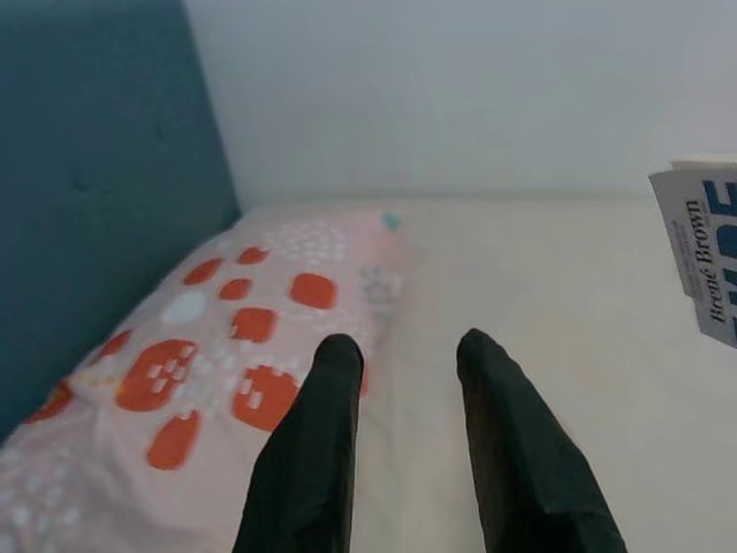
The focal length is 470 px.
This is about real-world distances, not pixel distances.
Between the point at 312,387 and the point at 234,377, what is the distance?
0.409 meters

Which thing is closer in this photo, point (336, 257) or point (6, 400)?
point (6, 400)

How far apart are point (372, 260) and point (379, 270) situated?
17 mm

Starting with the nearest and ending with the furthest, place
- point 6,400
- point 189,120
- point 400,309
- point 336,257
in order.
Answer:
point 6,400 → point 336,257 → point 400,309 → point 189,120

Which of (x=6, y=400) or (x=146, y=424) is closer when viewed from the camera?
(x=146, y=424)

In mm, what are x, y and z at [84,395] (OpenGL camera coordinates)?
(-276, -113, -444)

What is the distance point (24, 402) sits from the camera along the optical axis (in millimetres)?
511

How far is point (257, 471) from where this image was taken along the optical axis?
0.224 feet

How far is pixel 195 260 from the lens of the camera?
26.30 inches

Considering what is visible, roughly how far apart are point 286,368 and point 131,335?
189mm

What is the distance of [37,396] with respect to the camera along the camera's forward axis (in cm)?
52.8

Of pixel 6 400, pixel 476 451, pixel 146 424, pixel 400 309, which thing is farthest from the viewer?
pixel 400 309

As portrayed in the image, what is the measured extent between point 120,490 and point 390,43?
2.688 feet

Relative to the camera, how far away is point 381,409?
0.590 meters

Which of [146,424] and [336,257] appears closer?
[146,424]

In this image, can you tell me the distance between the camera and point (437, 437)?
54.9 cm

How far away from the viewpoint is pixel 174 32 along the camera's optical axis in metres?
0.820

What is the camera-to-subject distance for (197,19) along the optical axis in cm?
87.7

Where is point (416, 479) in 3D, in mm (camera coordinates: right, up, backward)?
(44, -219, -507)

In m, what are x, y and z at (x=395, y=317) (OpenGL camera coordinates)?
(0.032, -0.063, -0.730)

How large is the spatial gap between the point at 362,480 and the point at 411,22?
0.769 meters

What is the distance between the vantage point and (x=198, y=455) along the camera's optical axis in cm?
40.7

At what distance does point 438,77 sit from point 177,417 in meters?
0.758
